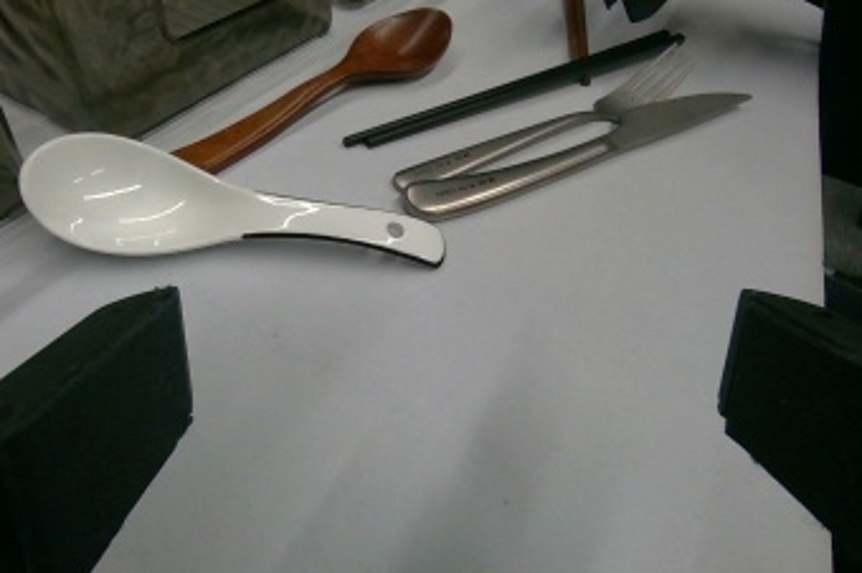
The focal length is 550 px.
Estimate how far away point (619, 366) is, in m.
0.181
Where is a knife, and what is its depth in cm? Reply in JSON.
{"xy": [444, 199], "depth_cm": 21.4}
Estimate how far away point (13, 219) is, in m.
0.183
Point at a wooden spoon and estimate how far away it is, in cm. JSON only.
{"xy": [396, 49], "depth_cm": 26.6}
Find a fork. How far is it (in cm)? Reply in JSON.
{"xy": [657, 79], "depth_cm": 31.7}
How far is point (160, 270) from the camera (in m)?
0.179
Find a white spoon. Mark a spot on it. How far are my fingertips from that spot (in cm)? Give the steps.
Where the fingertips would meet: pixel (452, 308), depth ~ 11.4 cm
White spoon: pixel (115, 196), depth ~ 18.1 cm
Forward = object depth - fingertip depth = 18.1 - 11.4 = 6.7 cm
Right of the fingertips ~ -10.5 cm
Down from the fingertips ~ -3.2 cm
Straight-line distance = sqrt(forward**2 + right**2 + down**2) = sqrt(6.7**2 + (-10.5)**2 + (-3.2)**2) = 12.9 cm
